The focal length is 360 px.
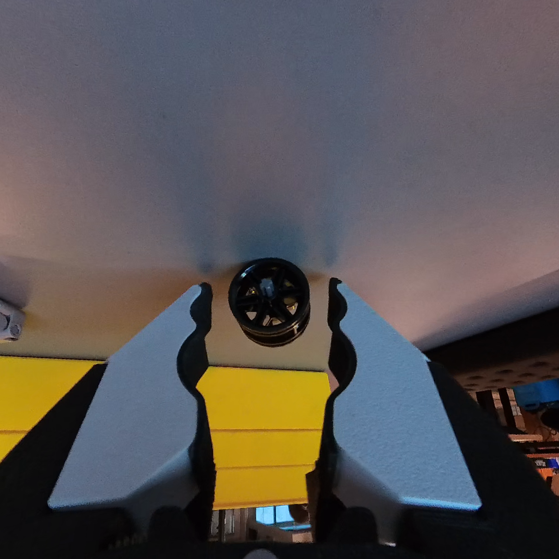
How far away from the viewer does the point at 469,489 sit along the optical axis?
0.200ft

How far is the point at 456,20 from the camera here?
7.2 cm

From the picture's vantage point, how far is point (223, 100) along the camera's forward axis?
83 millimetres

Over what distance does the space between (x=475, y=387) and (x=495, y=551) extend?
275 mm

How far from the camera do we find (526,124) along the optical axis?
0.093m

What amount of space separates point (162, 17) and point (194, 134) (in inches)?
0.98

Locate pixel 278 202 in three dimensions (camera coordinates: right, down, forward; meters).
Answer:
(0.000, -0.023, 0.114)

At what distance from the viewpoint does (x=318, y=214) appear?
0.120 meters

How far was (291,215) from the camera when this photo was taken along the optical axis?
12.0 centimetres

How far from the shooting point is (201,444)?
2.72 inches

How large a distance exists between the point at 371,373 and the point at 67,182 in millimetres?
97

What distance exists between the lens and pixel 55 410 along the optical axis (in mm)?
76

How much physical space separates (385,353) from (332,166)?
5.2 centimetres

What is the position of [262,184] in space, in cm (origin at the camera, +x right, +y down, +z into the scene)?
(-0.5, -2.6, 10.7)

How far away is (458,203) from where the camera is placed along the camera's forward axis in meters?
0.118

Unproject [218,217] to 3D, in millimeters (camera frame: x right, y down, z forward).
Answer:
(-19, -19, 119)

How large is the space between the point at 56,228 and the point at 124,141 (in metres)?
0.049
